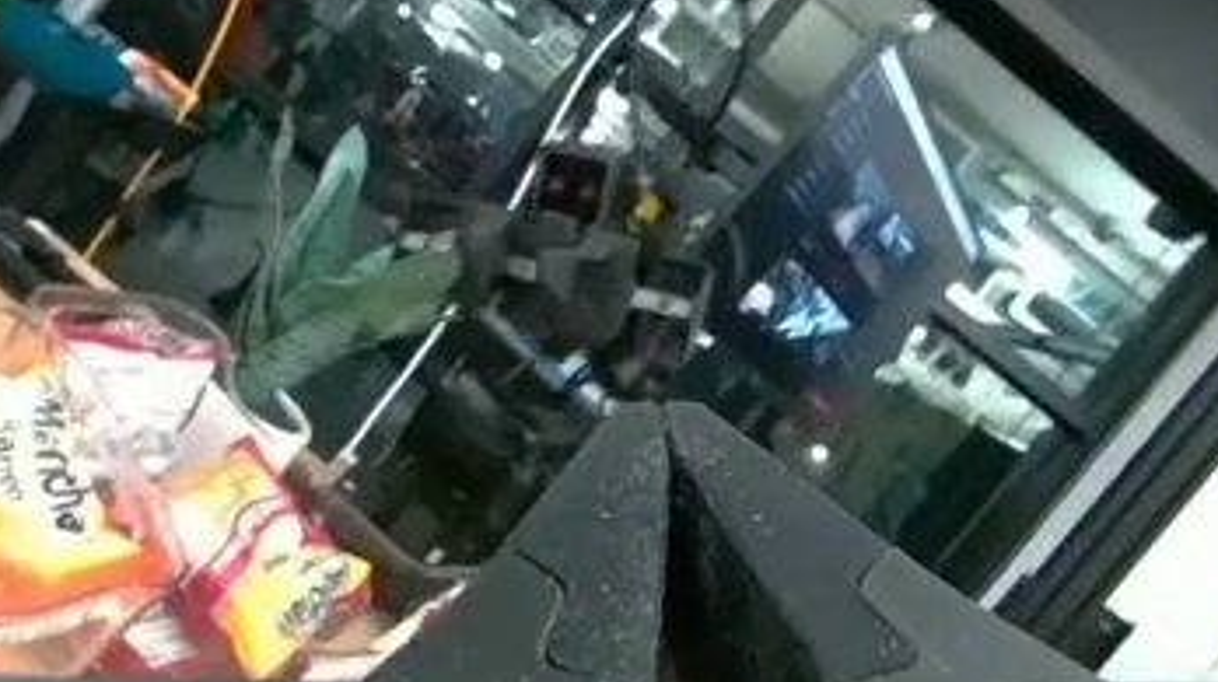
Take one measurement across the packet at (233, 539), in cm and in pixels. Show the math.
Real size ≈ 9.6 cm
Opposite edges: (180, 479), (317, 633)
Size in pixels = √((317 − 180)² + (633 − 479)²) = 206 px
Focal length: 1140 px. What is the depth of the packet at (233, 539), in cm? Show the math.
Depth = focal length × real size ÷ size in pixels = 1140 × 9.6 ÷ 206 = 53.1 cm
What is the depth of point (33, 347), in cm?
45.2
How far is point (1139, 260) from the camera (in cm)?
378.3
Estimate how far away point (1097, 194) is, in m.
3.856
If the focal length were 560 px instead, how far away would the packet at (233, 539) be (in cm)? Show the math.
Depth = focal length × real size ÷ size in pixels = 560 × 9.6 ÷ 206 = 26.1 cm
